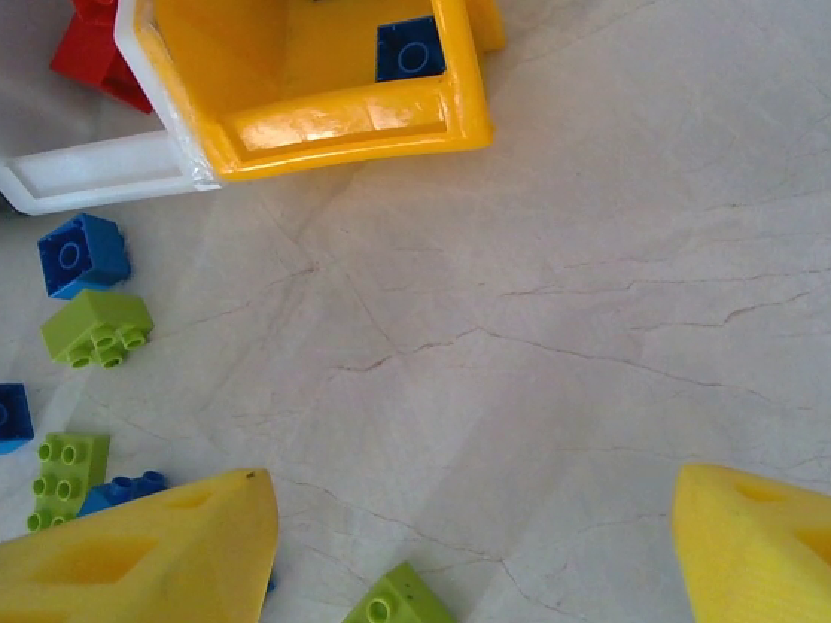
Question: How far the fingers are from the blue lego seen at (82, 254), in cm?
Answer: 26.7 cm away.

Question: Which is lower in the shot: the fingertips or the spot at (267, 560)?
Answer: In the shot, the spot at (267, 560) appears lower than the fingertips.

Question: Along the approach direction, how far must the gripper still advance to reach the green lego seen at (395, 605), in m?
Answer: 0.066 m more.

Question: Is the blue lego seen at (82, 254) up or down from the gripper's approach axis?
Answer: In the tool frame, the vertical direction toward the blue lego seen at (82, 254) is down.

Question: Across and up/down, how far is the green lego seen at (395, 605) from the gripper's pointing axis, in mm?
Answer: Move the gripper 26 mm left and 125 mm down.

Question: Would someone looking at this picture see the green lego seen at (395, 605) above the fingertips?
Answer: No.

